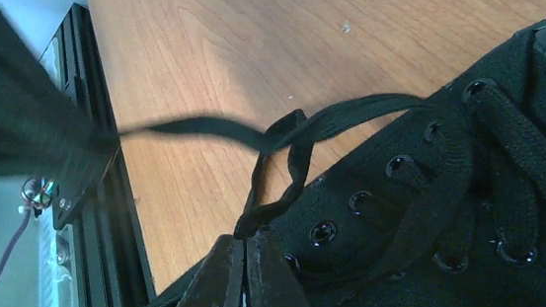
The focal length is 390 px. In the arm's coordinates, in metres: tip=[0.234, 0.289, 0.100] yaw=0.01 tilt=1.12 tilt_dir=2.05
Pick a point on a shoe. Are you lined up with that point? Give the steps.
Shoe: pixel (419, 245)
Going straight down, the gripper lands at: (326, 267)
Gap right in the picture ≈ 0.027 m
Gap up in the picture ≈ 0.005 m
Picture right, in the arm's axes = (cos(yaw), sin(yaw)) = (cos(0.01), sin(0.01)) = (1.000, 0.010)
Picture up, in the arm's axes = (-sin(yaw), cos(yaw)) = (-0.010, 1.000)
Move = gap right × picture right + gap up × picture up = 0.027 × (1.000, 0.010) + 0.005 × (-0.010, 1.000) = (0.027, 0.005) m
New position = tip + move = (0.234, 0.289) + (0.027, 0.005) = (0.261, 0.294) m
Distance to move = √(0.027² + 0.005²) = 0.027 m
Lined up (within 0.02 m)? 0.027 ≥ 0.02, so no
